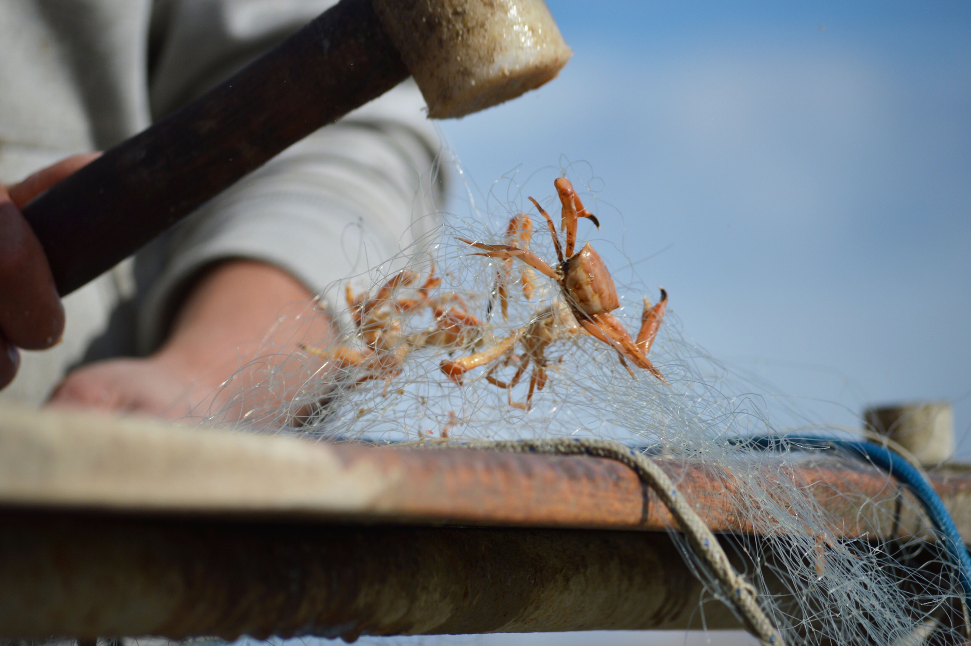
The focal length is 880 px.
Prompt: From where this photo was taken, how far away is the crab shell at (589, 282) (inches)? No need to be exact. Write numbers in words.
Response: fourteen inches

